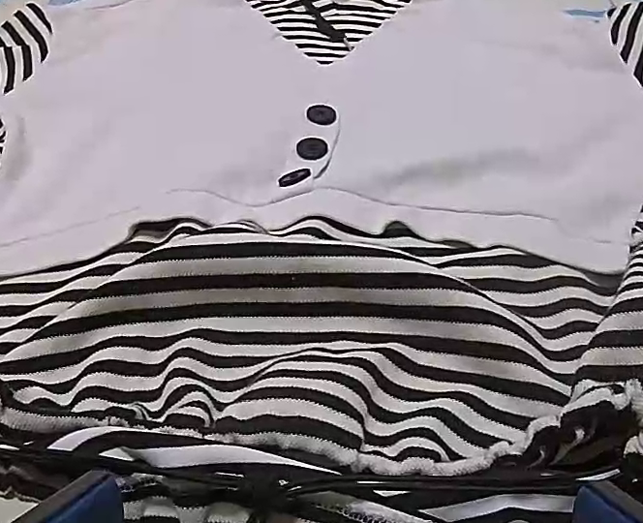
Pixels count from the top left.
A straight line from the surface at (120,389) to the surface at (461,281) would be 6.5 inches long.
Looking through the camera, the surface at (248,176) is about 17.2 inches away.
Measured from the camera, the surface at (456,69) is 20.9 inches away.
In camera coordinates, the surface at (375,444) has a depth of 11.3 inches.
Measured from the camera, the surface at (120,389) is 12.4 inches away.
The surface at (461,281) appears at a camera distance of 13.1 inches.
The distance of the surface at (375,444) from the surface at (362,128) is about 9.7 inches.
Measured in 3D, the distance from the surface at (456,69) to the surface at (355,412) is 13.0 inches.
